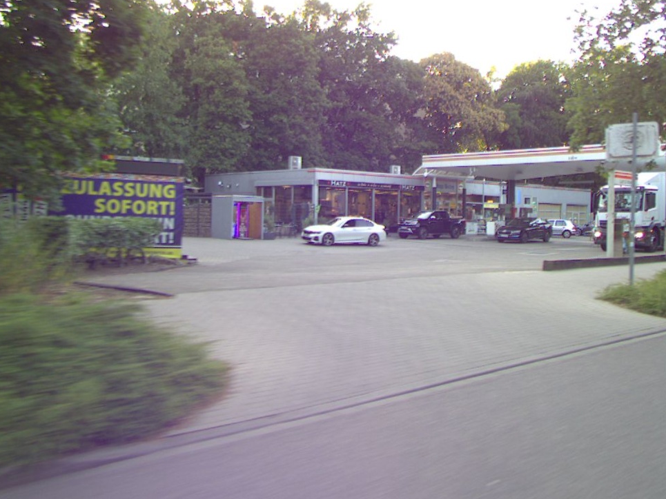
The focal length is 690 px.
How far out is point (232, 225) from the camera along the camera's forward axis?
121 ft

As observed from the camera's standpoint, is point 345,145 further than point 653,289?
Yes

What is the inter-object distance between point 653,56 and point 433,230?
31.6 metres

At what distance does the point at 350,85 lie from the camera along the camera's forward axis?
69203 millimetres

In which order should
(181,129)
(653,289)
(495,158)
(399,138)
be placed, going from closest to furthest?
(653,289)
(495,158)
(181,129)
(399,138)

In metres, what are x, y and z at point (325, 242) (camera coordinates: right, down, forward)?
(-0.39, -0.34, 34.48)

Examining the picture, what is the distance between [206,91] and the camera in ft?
180

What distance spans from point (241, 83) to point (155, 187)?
32.5 metres

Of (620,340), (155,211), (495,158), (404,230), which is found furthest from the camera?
(404,230)

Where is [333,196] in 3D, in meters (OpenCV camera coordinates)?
(0.03, -4.92, 65.13)

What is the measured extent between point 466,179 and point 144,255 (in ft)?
116

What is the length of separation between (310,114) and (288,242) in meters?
26.3

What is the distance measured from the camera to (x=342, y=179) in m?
43.7

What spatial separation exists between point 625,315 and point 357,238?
24.8m

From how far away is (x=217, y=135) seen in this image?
62.7 meters

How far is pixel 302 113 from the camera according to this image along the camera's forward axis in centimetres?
5758

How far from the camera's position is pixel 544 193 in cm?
6028

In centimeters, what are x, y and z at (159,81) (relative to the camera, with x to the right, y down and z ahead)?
(-1321, -1234, 5153)

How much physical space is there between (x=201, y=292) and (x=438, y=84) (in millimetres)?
65304

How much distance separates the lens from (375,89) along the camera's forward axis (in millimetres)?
77775

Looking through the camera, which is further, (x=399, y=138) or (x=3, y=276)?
(x=399, y=138)

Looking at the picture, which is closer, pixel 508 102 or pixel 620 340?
pixel 620 340

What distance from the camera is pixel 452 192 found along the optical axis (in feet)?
192
